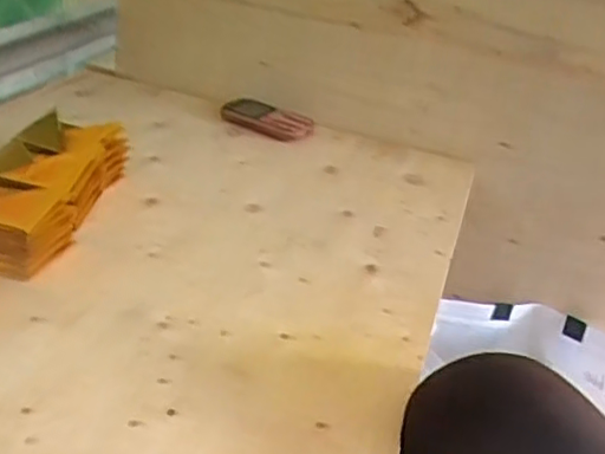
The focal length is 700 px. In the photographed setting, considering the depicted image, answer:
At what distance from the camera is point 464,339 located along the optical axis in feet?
3.38

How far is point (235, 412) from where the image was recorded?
51.6 centimetres

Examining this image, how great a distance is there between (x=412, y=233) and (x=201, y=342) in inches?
12.47

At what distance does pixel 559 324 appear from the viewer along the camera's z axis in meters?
1.04

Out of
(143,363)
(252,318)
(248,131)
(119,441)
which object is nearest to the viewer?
(119,441)

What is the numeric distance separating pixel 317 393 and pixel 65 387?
0.19m

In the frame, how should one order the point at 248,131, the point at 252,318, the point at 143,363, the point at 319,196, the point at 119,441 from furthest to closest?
the point at 248,131 > the point at 319,196 > the point at 252,318 > the point at 143,363 > the point at 119,441

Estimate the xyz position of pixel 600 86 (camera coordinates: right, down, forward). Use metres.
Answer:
(0.397, -0.187, 0.950)

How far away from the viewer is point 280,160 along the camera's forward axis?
924 millimetres

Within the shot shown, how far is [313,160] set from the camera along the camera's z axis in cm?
92.2

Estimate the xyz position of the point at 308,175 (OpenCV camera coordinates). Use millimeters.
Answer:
(8, -65, 882)

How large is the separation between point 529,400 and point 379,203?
1.235 feet

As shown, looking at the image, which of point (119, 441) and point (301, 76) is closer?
point (119, 441)

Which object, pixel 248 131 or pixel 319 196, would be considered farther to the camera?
pixel 248 131

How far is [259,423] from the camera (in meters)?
0.51

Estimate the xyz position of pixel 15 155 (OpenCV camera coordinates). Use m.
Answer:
(-0.302, -0.075, 0.719)

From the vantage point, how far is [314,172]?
0.89 metres

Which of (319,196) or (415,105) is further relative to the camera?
(415,105)

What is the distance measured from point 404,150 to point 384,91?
3.72 inches

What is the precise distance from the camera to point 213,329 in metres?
0.60

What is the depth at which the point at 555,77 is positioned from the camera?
39.01 inches

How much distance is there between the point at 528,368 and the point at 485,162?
1.809 feet

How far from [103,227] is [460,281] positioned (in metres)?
0.60
